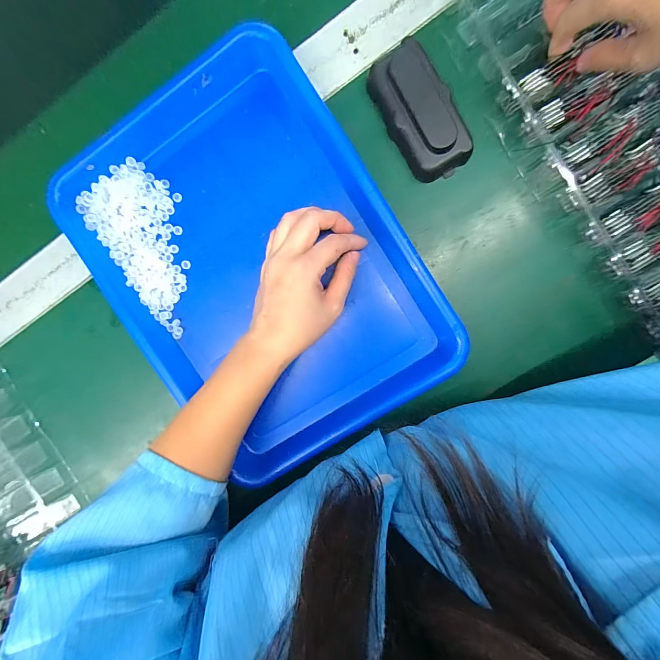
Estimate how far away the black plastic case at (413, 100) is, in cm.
26.5
